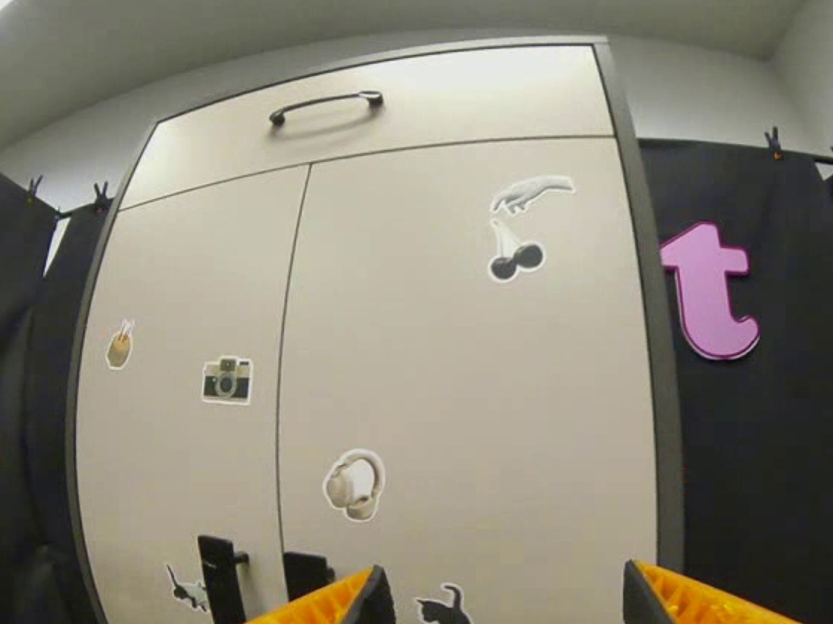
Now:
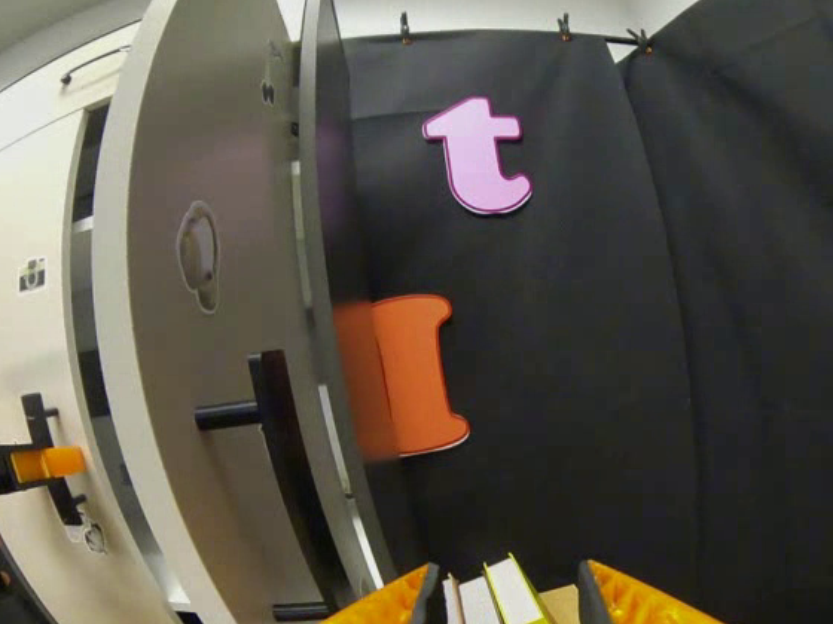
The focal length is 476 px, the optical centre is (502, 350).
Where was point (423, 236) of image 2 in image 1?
hidden
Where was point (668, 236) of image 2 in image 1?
out of view
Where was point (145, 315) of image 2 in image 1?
moved
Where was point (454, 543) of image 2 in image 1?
out of view
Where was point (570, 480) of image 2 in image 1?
out of view
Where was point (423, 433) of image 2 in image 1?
hidden
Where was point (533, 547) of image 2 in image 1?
out of view
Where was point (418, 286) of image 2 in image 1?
hidden
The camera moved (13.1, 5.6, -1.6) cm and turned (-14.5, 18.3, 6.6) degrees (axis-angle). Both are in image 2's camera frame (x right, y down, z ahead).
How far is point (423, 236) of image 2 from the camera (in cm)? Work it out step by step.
In image 1: hidden, so can't triangulate
Depth by eye ≈ 79.5 cm
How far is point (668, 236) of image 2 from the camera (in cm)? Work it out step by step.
In image 1: out of view, so can't triangulate
Depth by eye ≈ 91.4 cm
